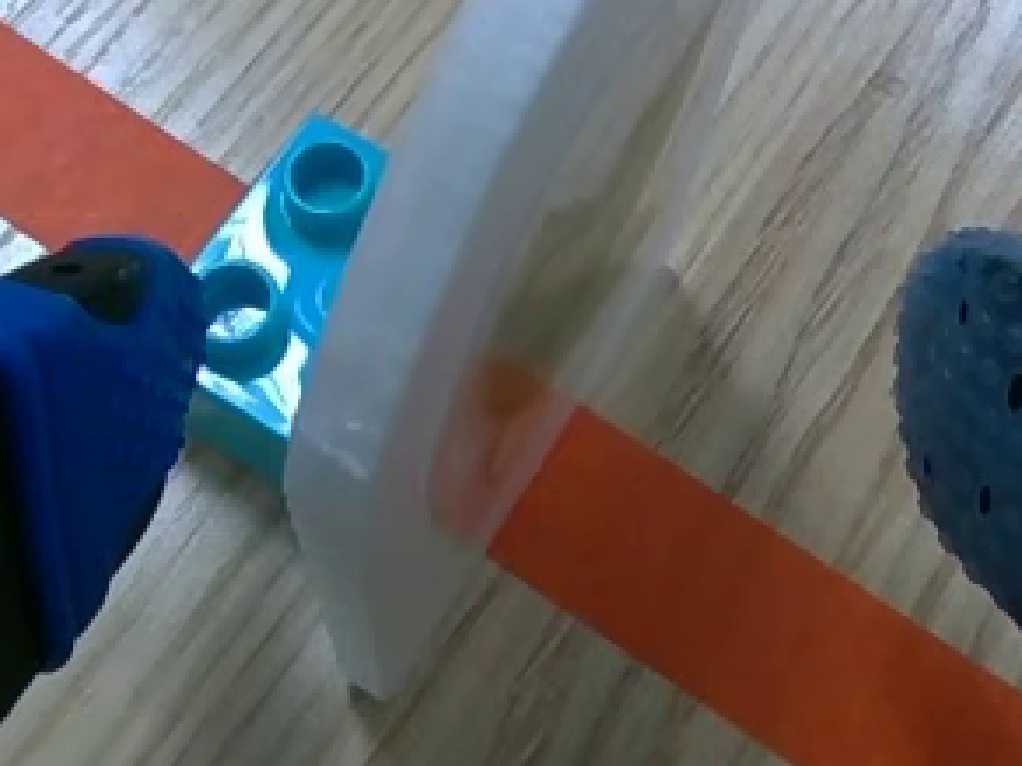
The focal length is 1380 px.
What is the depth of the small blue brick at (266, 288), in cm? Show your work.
True span ≈ 3.5 cm
Edge pixels: (214, 445), (323, 120)
Span in the image = √((323 − 214)² + (445 − 120)²) = 343 px
Depth = focal length × true span / span in the image = 1380 × 3.5 / 343 = 14.1 cm
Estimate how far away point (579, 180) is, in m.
0.091
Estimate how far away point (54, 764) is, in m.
0.134
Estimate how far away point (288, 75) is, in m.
0.171
